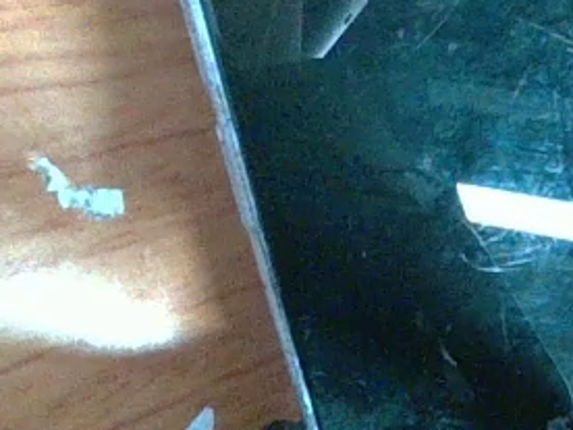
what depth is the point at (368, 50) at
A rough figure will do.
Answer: That's 8 cm.
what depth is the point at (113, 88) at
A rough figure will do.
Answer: That's 8 cm.
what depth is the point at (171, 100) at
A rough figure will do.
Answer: That's 9 cm.
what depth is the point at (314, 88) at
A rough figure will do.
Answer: That's 8 cm.
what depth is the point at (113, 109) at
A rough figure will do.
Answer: That's 8 cm.
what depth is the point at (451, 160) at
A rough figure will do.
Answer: That's 9 cm.
